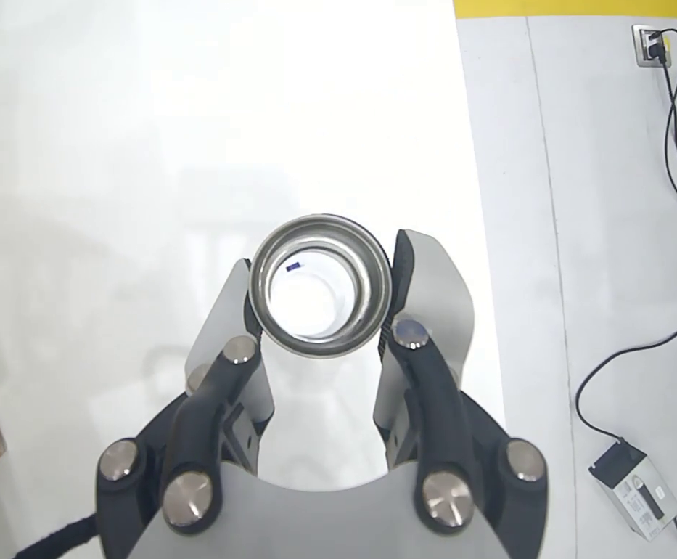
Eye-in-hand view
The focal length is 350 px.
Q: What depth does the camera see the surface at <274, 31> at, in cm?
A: 19.8 centimeters
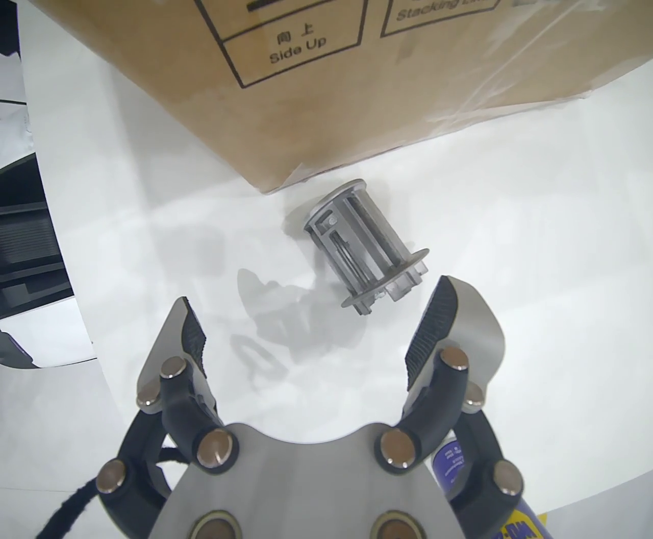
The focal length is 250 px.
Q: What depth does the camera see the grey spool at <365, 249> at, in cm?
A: 13.6 centimeters
